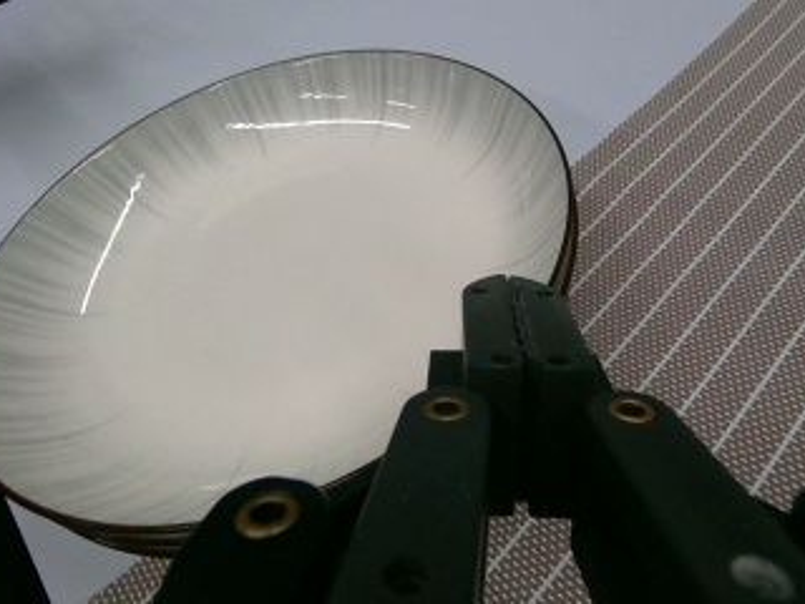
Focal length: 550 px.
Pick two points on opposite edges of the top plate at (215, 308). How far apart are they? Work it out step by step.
Physical size ~ 18.9 cm
Edge pixels: (28, 503), (474, 69)
Apparent size = sqrt((474 - 28)**2 + (503 - 69)**2) = 622 px
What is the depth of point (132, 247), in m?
0.216
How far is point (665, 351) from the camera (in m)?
0.171
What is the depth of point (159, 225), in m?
0.222
